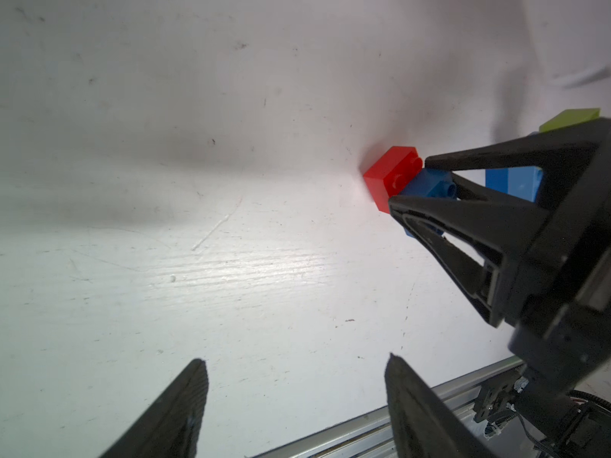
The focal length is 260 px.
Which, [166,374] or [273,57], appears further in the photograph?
[166,374]

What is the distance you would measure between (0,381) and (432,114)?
0.29 m

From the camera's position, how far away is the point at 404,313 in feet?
0.82

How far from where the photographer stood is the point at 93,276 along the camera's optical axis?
129 millimetres

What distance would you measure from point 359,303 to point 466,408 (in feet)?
1.03

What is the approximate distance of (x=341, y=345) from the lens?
22.6 cm

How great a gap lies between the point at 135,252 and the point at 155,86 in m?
0.08

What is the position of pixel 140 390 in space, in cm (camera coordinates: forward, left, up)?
(15.8, 10.3, -9.4)

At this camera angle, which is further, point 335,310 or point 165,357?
point 335,310

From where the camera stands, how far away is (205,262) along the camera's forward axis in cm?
15.1

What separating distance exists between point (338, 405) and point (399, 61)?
27.5 cm

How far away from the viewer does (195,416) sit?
84 millimetres

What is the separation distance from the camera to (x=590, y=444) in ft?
1.15

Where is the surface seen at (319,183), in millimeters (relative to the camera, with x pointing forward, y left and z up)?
(167, -9, 28)

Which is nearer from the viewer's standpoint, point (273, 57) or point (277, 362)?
point (273, 57)

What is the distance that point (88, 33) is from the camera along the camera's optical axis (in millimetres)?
102

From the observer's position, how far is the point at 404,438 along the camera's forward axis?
83 mm
